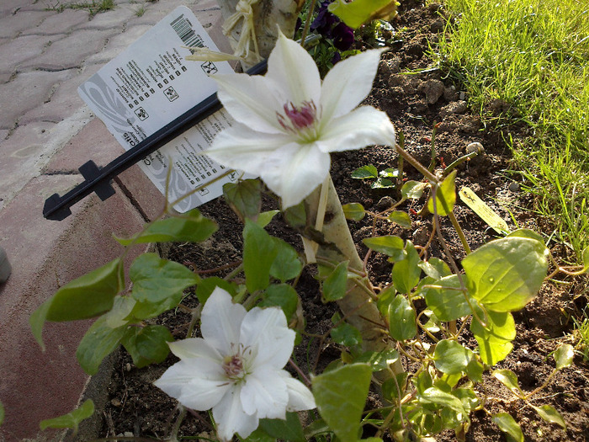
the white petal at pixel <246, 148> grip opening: 1.1 inches
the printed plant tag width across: 4.5 inches
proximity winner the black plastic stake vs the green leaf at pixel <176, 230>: the green leaf
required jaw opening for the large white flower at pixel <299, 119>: 4.2 inches
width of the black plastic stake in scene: 0.5 inches
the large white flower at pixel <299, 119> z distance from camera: 18.6 inches
